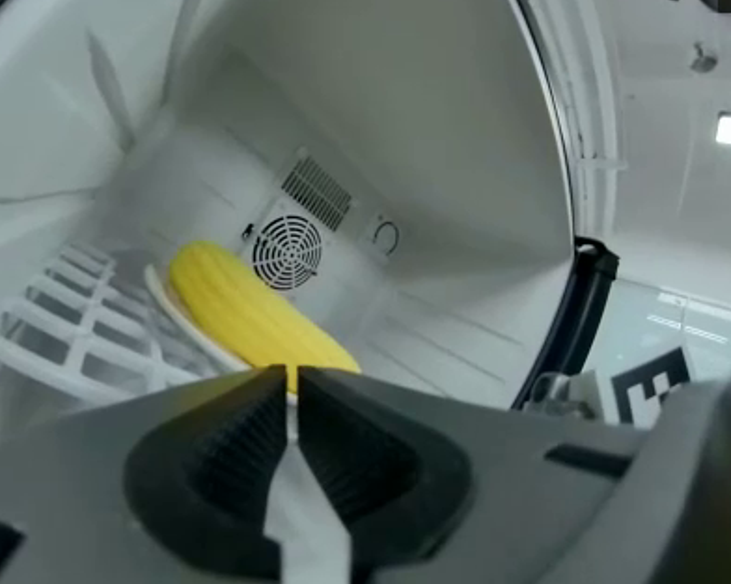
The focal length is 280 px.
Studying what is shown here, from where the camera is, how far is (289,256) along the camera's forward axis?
0.287 metres

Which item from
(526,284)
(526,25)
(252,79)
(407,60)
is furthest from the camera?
(526,284)

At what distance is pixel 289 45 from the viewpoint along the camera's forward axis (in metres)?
0.159

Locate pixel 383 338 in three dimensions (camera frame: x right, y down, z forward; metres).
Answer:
(0.024, 0.062, 0.388)

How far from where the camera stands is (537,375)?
28.5 cm

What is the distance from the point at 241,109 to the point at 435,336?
0.327m

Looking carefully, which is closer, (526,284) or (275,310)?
(275,310)

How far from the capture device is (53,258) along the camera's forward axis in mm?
96

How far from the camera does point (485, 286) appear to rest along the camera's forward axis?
0.338m

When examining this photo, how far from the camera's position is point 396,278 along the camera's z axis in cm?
40.5

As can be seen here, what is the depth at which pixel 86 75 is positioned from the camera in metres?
0.030

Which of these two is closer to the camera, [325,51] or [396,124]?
[325,51]

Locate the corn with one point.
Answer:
[252, 305]

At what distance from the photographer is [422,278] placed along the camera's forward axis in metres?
0.388

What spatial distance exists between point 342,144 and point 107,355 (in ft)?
0.925

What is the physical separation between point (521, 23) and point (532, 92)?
4.4 cm

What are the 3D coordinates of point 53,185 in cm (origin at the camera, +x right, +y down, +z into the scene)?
(-9.6, -2.9, 4.9)

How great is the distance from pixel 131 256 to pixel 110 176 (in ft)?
0.260
